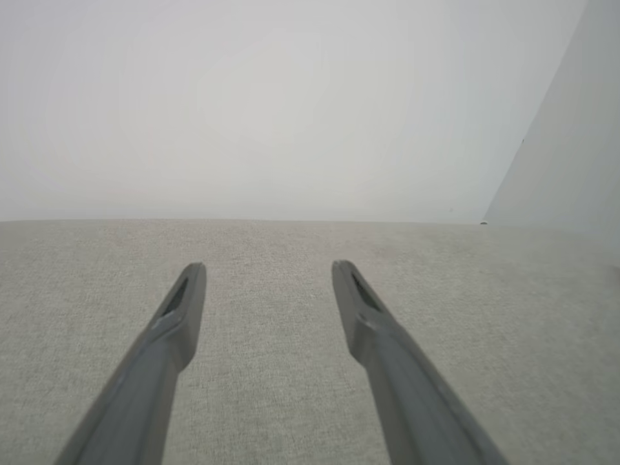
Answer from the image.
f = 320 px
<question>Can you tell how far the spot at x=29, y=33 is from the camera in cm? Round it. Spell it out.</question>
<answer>Thirty-six centimetres</answer>
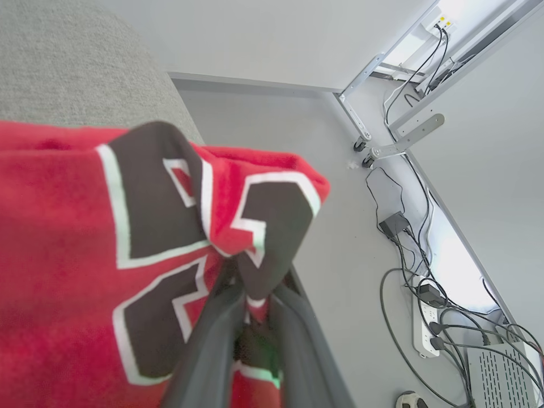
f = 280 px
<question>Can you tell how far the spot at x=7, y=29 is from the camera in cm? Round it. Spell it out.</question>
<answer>Nineteen centimetres</answer>
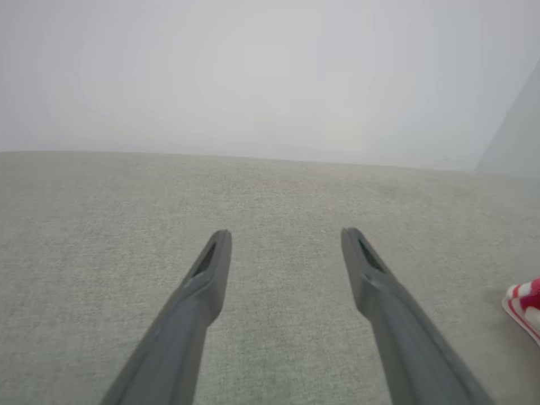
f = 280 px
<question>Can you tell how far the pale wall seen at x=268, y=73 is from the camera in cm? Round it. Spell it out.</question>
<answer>Forty-eight centimetres</answer>
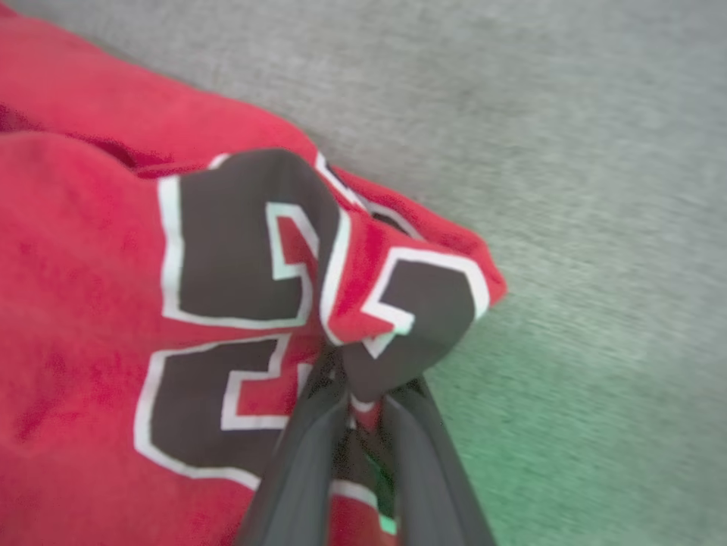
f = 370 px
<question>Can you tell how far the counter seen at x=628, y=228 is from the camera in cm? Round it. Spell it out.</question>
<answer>Ten centimetres</answer>
